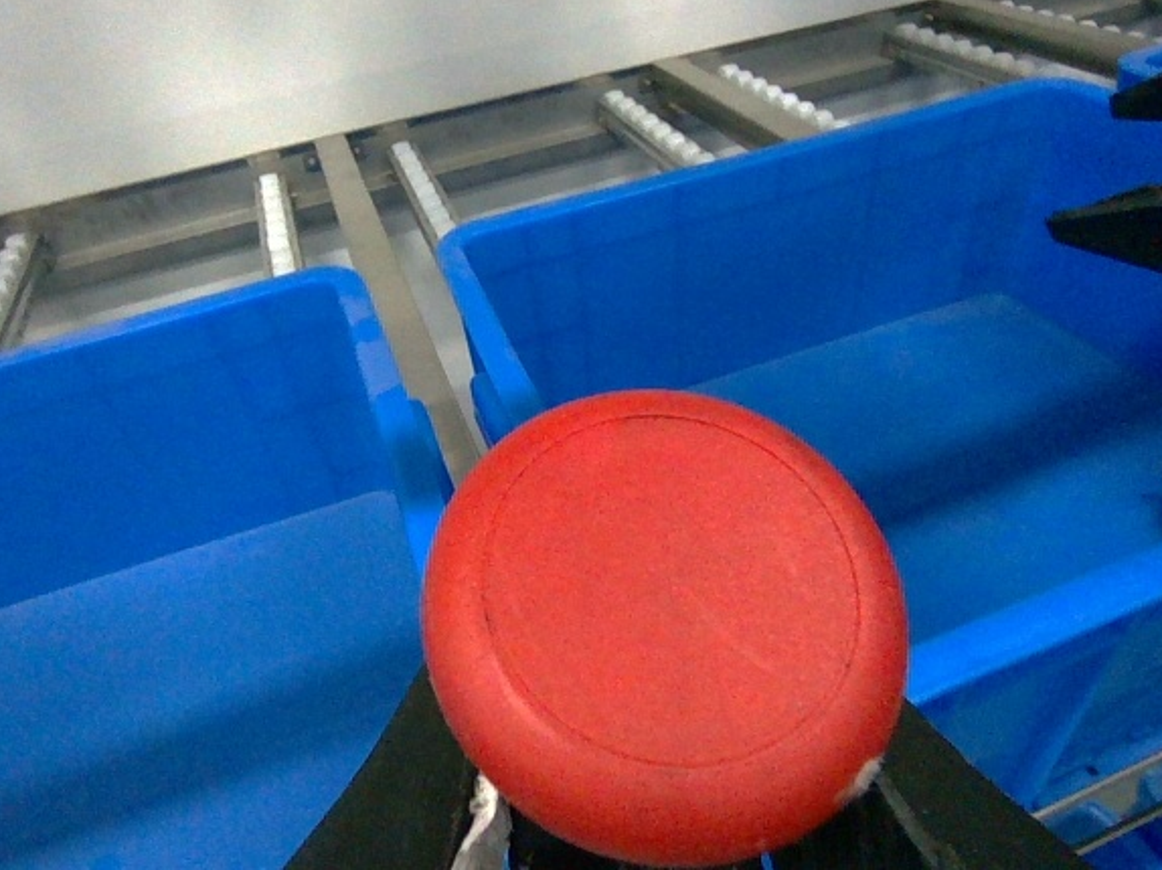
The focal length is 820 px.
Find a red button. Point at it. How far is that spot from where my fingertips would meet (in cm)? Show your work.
Where the fingertips would meet: at (617, 584), depth ~ 10.0 cm
Red button: at (667, 630), depth ~ 6.1 cm
Ahead = object depth - fingertip depth = 6.1 - 10.0 = -3.9 cm
Right of the fingertips ~ 0.0 cm
Down from the fingertips ~ -0.5 cm
Total distance = sqrt(ahead**2 + right**2 + down**2) = sqrt((-3.9)**2 + 0.0**2 + (-0.5)**2) = 3.9 cm
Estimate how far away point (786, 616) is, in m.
0.061
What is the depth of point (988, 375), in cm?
53.9
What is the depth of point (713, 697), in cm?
5.9
